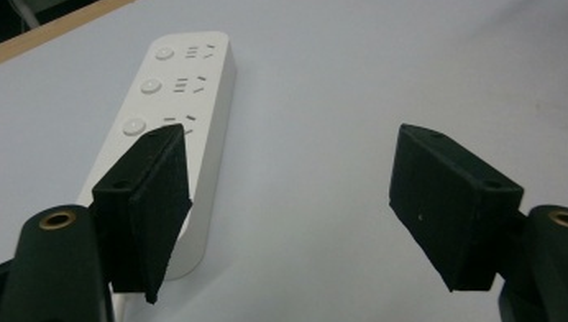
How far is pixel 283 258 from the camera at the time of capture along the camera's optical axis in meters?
0.19

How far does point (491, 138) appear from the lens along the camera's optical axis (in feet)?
0.79

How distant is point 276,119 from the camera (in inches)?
10.63

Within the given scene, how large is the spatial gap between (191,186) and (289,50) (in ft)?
0.63

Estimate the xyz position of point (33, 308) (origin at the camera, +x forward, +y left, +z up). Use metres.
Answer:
(0.051, 0.037, -0.022)

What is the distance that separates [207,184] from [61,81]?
227 millimetres

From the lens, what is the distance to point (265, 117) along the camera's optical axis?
0.27m

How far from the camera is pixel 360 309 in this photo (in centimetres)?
17.2

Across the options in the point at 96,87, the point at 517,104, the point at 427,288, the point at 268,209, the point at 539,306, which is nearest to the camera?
the point at 539,306

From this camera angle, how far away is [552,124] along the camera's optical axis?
0.24 metres

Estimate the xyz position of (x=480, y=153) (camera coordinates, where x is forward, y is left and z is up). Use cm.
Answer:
(23.2, -12.4, 0.5)

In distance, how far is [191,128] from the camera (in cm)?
22.3

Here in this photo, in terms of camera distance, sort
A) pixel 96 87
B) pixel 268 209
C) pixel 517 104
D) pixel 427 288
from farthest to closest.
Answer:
pixel 96 87 > pixel 517 104 > pixel 268 209 > pixel 427 288

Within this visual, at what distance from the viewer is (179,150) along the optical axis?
101 millimetres

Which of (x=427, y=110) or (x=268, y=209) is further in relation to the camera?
(x=427, y=110)

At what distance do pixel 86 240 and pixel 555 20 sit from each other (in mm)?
407

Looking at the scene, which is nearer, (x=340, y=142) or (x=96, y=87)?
(x=340, y=142)

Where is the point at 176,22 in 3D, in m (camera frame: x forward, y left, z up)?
(0.394, 0.121, 0.155)

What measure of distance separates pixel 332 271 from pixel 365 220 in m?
0.04

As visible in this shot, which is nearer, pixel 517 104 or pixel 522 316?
pixel 522 316

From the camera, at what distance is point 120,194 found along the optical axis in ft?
0.24

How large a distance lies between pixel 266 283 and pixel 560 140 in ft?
0.68

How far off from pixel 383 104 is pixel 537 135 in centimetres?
10.0
